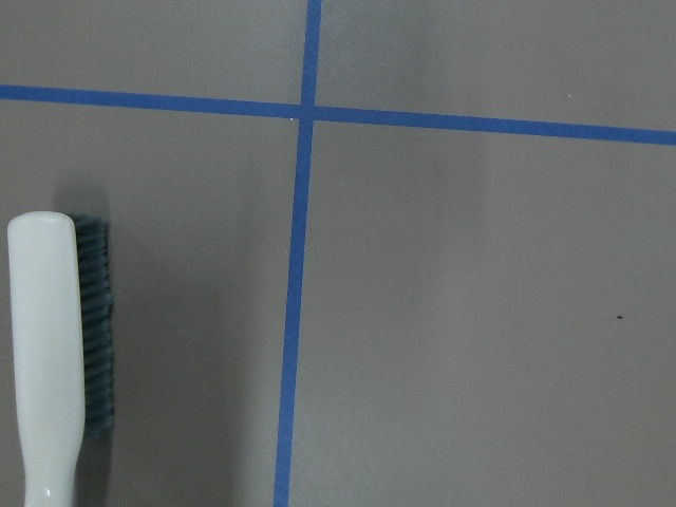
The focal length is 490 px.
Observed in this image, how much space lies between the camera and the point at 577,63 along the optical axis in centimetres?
34.9

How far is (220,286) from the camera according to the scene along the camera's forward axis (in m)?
0.337

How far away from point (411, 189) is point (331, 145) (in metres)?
0.064

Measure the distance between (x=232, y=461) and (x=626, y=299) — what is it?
29.8 cm

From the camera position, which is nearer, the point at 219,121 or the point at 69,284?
the point at 69,284

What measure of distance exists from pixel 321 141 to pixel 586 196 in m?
0.192

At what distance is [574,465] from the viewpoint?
13.45 inches

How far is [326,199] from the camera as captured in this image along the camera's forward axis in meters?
0.341

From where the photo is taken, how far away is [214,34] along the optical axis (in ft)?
1.120

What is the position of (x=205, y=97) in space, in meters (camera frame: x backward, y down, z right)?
(-0.340, -0.107, -0.093)

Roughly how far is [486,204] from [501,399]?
137mm

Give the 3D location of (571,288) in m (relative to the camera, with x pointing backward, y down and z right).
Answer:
(-0.345, 0.026, 0.164)

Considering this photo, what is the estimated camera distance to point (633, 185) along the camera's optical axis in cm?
34.8

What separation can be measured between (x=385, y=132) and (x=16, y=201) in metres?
0.258

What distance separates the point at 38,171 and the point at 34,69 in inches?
2.82

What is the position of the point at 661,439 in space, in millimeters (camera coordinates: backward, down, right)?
(-344, 133, 228)

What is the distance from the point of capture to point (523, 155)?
0.346 metres

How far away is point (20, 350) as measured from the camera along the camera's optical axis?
10.89 inches

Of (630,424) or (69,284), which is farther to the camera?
(630,424)

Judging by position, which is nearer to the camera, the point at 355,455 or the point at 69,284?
the point at 69,284

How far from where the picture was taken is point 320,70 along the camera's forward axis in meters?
0.343
